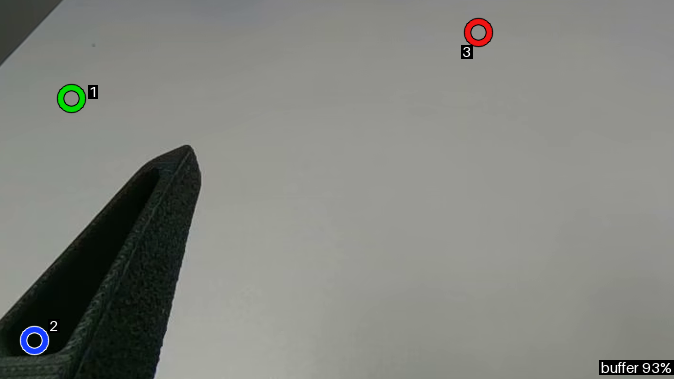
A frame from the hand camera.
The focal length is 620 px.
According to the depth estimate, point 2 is 3 inches from the camera.
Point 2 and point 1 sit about 14 inches from each other.
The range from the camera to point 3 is 17 inches.
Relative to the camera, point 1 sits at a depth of 16 inches.
